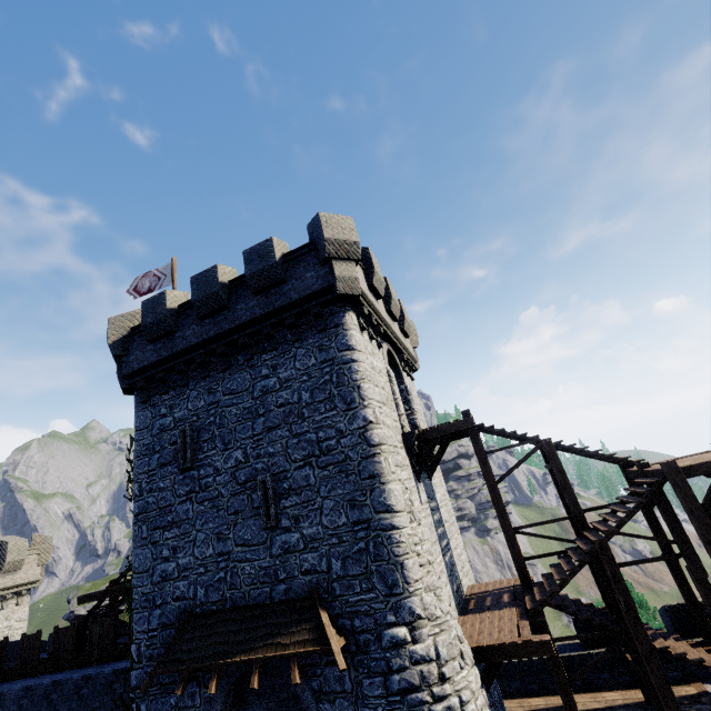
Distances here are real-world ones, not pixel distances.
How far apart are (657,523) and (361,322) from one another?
40.6 feet

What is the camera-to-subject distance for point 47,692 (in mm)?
13883

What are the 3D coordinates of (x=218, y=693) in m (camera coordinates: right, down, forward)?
(-3.80, 9.37, 9.84)

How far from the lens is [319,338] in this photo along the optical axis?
12.1 m

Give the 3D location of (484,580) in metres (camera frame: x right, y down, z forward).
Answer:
(28.21, 49.04, 77.50)

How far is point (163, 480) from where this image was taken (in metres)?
12.8

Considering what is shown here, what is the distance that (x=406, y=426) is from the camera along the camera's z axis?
1327 centimetres

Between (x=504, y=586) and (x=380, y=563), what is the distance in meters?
7.20

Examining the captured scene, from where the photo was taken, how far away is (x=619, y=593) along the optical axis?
31.3ft

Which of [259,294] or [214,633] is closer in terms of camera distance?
[214,633]

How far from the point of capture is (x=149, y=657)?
36.1 ft

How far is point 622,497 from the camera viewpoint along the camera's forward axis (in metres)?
11.2

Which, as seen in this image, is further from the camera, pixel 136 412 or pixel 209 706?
pixel 136 412

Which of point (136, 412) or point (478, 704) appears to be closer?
point (478, 704)

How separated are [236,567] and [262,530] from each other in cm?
136

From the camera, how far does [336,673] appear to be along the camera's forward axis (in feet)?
29.6

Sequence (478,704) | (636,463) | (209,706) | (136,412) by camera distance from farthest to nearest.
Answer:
(136,412), (636,463), (209,706), (478,704)

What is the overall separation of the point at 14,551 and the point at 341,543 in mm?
27373

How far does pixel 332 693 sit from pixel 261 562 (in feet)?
11.9

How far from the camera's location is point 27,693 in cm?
1410

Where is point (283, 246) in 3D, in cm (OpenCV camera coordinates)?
(-275, -420, 1364)

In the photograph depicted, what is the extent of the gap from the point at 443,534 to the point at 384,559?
5.33m

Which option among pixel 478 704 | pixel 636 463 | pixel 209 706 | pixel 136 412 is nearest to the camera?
pixel 478 704
